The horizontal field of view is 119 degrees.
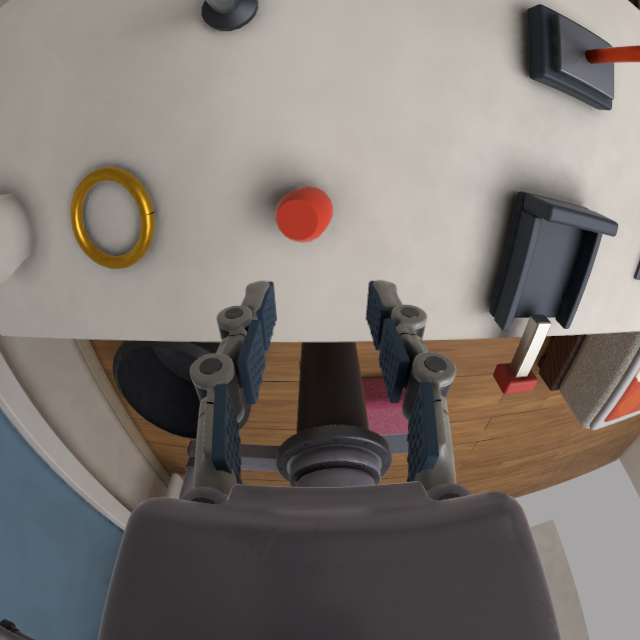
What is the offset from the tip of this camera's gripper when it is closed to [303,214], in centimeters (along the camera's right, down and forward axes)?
(-1.4, -8.3, 9.4)

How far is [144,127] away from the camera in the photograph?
22.9cm

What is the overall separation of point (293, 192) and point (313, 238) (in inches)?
1.66

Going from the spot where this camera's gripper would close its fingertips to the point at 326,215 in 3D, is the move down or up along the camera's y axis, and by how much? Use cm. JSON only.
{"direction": "up", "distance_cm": 8.5}

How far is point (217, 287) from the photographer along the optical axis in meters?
0.33

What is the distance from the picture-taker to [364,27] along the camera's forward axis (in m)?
0.18

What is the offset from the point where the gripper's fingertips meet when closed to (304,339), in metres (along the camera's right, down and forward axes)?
(-0.019, 0.024, 0.231)

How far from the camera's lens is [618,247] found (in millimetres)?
290

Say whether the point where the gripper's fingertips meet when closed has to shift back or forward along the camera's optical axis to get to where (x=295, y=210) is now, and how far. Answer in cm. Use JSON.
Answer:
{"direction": "forward", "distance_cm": 9.3}

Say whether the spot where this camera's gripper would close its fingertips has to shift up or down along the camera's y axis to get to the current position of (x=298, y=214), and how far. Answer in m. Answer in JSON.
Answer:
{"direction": "up", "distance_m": 0.083}

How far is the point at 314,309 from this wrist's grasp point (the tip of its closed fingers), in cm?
20.8

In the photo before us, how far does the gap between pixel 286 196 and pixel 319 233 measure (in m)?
0.04

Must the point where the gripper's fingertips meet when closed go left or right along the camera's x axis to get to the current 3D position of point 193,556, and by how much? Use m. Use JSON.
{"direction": "left", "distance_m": 0.021}

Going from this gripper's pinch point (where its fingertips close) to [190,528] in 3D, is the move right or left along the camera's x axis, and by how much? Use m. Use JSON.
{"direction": "left", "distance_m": 0.022}

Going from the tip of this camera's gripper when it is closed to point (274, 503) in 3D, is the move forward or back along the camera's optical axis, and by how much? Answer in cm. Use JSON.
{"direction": "back", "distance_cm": 9.1}

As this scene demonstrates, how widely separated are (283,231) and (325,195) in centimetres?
5.2

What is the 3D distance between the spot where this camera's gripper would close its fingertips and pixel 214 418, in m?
0.07

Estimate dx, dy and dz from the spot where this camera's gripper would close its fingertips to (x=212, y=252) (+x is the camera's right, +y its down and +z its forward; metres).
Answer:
(-0.114, -0.071, 0.167)

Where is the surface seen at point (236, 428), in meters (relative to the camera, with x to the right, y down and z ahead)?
(-0.027, 0.035, 0.093)

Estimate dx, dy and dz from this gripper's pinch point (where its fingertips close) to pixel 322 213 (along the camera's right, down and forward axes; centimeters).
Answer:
(0.1, -8.5, 9.7)
